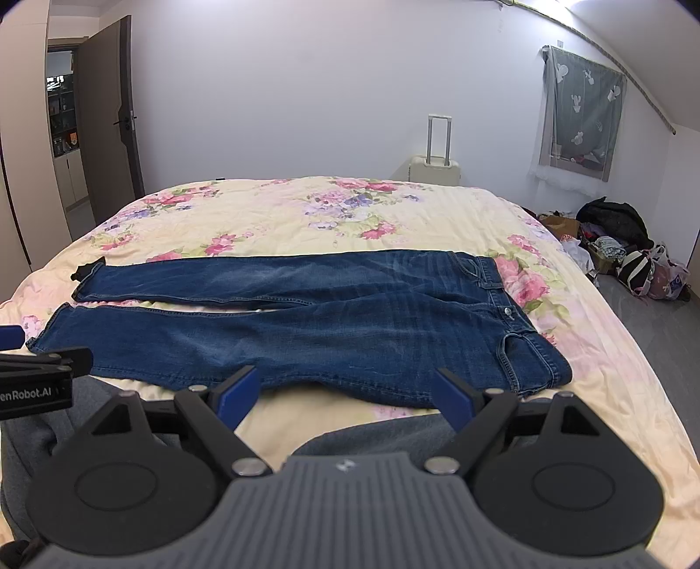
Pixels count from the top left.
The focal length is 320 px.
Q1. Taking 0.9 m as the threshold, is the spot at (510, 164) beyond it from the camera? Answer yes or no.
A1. Yes

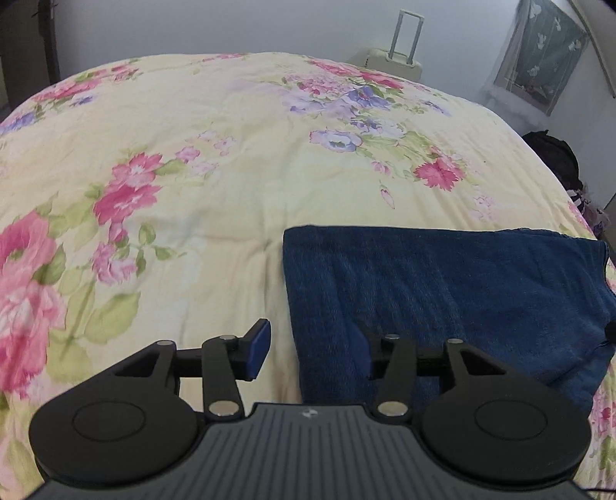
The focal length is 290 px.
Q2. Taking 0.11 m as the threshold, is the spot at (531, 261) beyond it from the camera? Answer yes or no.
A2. Yes

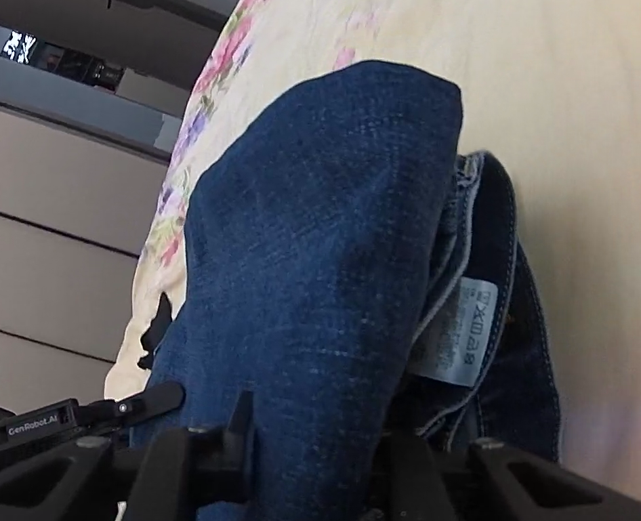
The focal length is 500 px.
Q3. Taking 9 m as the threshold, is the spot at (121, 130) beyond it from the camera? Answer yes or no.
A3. No

